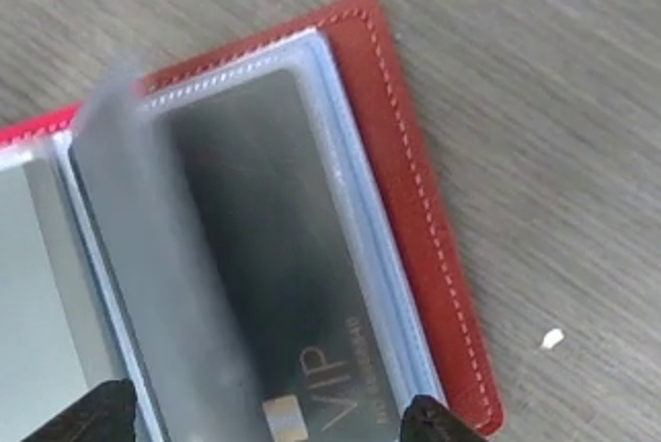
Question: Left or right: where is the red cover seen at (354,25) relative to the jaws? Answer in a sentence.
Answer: Measured against the claw, the red cover seen at (354,25) lies right.

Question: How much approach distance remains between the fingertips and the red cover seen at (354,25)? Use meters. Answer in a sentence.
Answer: Projected onto the approach axis, the distance from the fingertips to the red cover seen at (354,25) comes to 0.080 m.

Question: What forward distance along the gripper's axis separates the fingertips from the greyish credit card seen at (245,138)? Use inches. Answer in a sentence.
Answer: In the gripper's forward direction, the gap from the tips to the greyish credit card seen at (245,138) measures 2.4 in.

